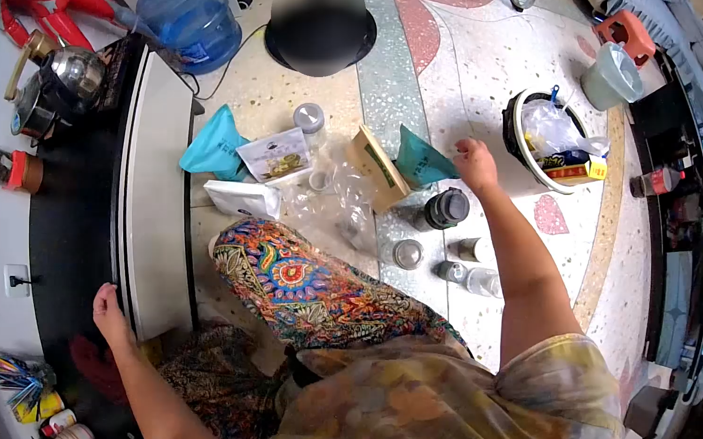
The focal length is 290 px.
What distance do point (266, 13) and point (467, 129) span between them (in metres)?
0.850

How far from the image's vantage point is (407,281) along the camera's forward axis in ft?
2.588

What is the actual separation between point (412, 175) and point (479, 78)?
53.4cm

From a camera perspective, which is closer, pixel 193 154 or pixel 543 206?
pixel 193 154

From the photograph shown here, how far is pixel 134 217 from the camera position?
0.436 metres

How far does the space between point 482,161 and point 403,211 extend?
38.9 cm

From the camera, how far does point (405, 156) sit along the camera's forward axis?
65.2 centimetres

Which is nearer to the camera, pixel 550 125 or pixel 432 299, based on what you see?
pixel 550 125

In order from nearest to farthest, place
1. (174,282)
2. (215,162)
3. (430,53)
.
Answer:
(174,282) → (215,162) → (430,53)

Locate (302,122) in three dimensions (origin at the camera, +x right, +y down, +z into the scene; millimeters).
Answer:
(-118, -237, 674)

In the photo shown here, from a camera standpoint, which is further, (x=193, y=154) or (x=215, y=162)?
(x=215, y=162)

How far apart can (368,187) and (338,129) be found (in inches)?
8.92

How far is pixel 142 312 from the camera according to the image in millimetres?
417

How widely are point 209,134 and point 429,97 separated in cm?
66.7

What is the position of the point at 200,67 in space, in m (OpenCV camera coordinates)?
(-0.511, -0.524, 0.796)

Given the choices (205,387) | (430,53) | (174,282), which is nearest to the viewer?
(205,387)

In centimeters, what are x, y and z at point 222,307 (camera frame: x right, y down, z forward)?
(-38.4, 27.0, 78.4)

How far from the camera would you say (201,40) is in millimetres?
685

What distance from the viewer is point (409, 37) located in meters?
0.876

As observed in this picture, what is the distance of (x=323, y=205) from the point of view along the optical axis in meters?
0.773

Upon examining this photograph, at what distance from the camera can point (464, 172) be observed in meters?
0.452

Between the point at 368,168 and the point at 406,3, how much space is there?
756 millimetres

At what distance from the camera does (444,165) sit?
0.601m
